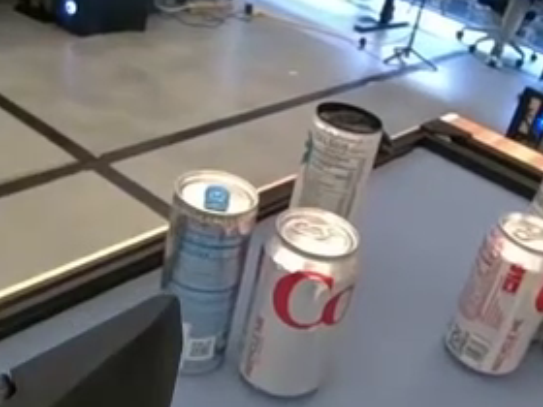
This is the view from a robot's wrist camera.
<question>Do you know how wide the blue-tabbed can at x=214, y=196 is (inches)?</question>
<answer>About 1.9 in across.</answer>
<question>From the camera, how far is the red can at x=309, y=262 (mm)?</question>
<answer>Depth: 386 mm.</answer>
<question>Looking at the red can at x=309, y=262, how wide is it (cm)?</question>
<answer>Best guess: 6.0 cm.</answer>
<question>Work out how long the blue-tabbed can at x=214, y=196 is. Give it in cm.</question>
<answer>14.2 cm or so.</answer>
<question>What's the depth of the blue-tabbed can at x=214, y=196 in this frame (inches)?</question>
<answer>15.6 in from the camera.</answer>
